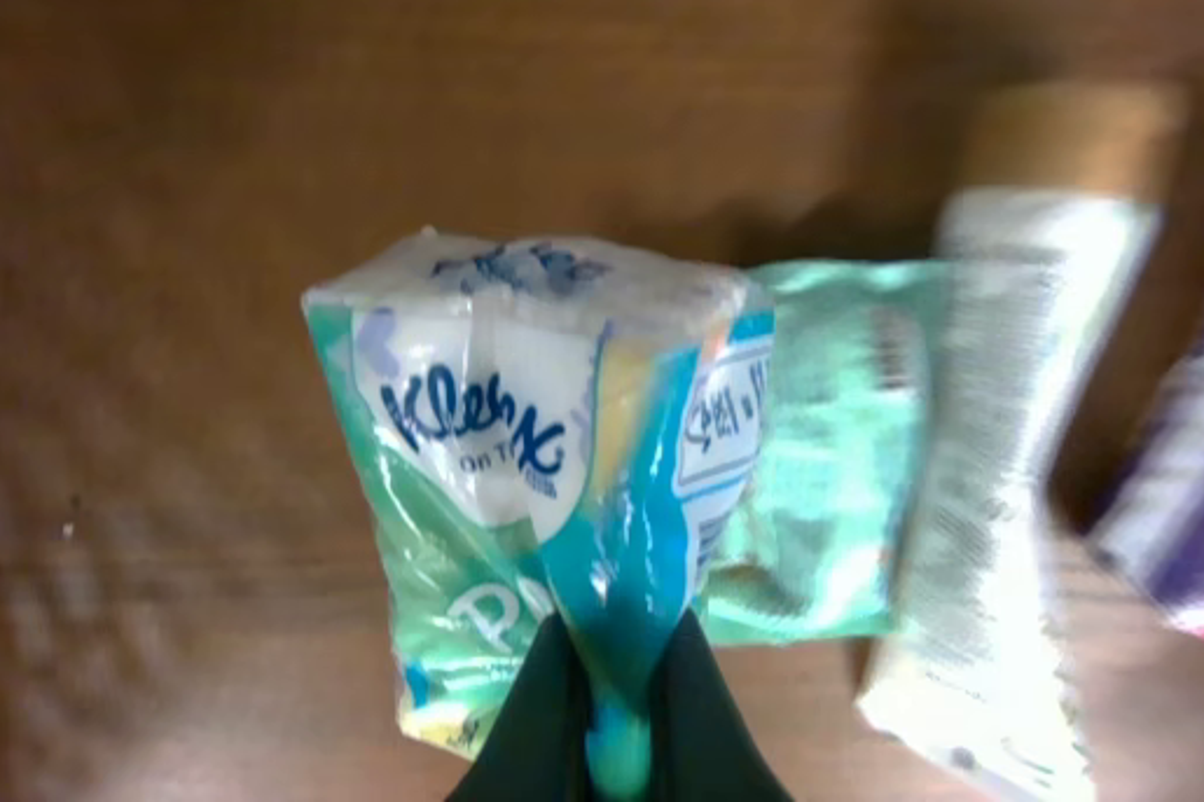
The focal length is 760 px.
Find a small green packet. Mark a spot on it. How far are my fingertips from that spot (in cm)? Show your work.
Where the fingertips would meet: at (623, 651), depth: about 9.5 cm
Small green packet: at (800, 567), depth: about 21.7 cm
Ahead = object depth - fingertip depth = 21.7 - 9.5 = 12.2 cm
Right of the fingertips: about 5.0 cm
Down from the fingertips: about 1.9 cm
Total distance = sqrt(ahead^2 + right^2 + down^2) = sqrt(12.2^2 + 5.0^2 + 1.9^2) = 13.3 cm
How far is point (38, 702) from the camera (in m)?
0.271
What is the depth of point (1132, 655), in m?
0.274
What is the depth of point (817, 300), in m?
0.213
